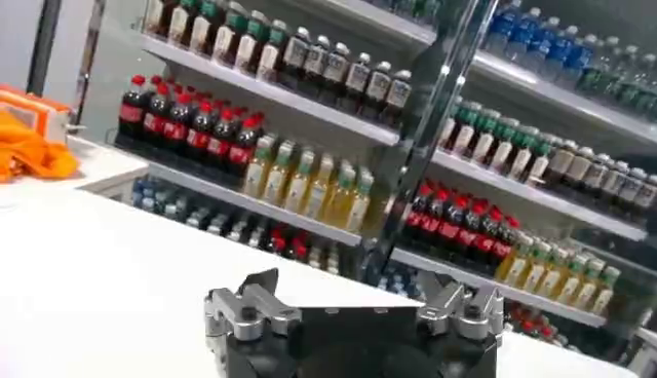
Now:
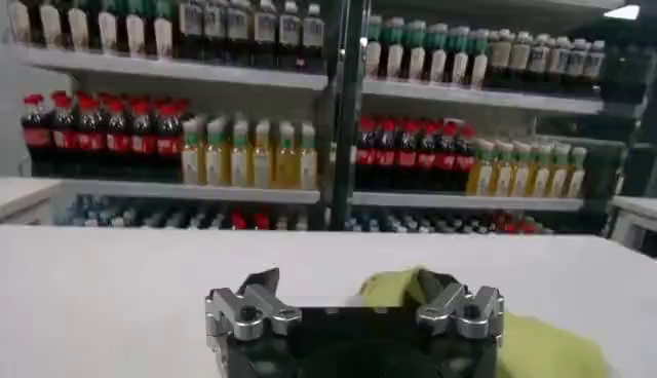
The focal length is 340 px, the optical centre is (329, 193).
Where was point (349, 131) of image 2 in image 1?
[408, 192]
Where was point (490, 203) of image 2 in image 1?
[515, 295]
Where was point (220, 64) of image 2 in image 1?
[308, 97]
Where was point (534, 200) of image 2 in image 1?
[558, 305]
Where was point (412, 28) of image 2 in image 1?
[486, 114]
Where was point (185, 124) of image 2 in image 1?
[260, 140]
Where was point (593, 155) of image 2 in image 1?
[625, 278]
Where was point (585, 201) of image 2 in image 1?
[608, 321]
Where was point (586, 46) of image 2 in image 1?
[643, 176]
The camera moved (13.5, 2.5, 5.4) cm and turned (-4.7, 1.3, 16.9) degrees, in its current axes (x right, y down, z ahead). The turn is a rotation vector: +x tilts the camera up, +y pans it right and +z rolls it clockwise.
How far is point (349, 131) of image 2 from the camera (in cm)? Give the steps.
In image 1: (408, 192)
Lens distortion: small
Without the rotation = (408, 192) rotated by (4.7, -1.3, -16.9) degrees = (393, 143)
Disparity in x = 393 − 349 = 44 px
Pixels from centre = 393 − 329 = 64 px
Depth = (focal length × move right − pixels from centre × move ahead) / disparity = (340 × 13.5 − 64 × 5.4) / 44 = (4590 − 345.6) / 44 = 4244.4 / 44 = 96.5 cm
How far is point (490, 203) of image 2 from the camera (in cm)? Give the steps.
In image 1: (515, 295)
Lens distortion: small
Without the rotation = (515, 295) rotated by (4.7, -1.3, -16.9) degrees = (520, 209)
Disparity in x = 520 − 490 = 30 px
Pixels from centre = 520 − 329 = 191 px
Depth = (focal length × move right − pixels from centre × move ahead) / disparity = (340 × 13.5 − 191 × 5.4) / 30 = (4590 − 1031.4) / 30 = 3558.6 / 30 = 118.6 cm
